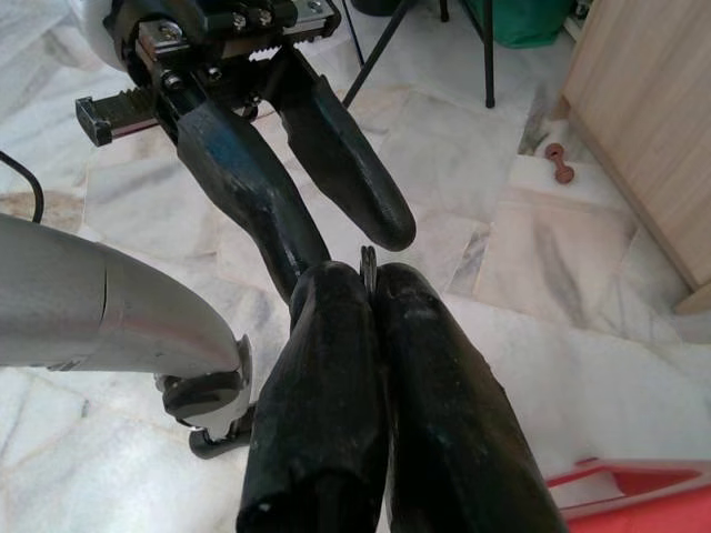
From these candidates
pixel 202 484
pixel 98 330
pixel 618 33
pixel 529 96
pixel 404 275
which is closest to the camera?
pixel 404 275

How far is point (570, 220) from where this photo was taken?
0.976 meters

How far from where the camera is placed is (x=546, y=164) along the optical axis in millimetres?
1057

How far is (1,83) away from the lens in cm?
132.9

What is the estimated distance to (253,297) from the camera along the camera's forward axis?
932 millimetres

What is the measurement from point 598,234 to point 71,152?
1.311 meters

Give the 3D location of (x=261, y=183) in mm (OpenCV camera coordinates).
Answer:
(-27, -23, 130)

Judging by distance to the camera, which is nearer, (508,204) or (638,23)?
(638,23)

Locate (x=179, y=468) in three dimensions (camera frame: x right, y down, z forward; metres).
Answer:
(-0.301, 0.359, 0.769)

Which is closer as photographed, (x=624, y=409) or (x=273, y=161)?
(x=273, y=161)

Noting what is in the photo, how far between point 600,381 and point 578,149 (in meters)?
0.566

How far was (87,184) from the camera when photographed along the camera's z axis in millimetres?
1113

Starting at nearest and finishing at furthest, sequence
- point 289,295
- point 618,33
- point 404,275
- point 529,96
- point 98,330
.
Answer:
point 404,275, point 289,295, point 98,330, point 618,33, point 529,96

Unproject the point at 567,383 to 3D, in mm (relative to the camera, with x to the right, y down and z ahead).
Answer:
(393, 225, 812)

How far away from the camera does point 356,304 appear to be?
0.071 meters

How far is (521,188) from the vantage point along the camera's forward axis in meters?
1.027

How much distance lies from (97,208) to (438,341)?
119.8cm

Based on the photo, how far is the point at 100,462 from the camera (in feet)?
2.567

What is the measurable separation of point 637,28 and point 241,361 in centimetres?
88.5

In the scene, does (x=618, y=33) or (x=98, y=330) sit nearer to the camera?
(x=98, y=330)

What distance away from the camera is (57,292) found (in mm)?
274

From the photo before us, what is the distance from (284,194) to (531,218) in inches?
37.54

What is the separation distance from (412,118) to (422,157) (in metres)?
0.139
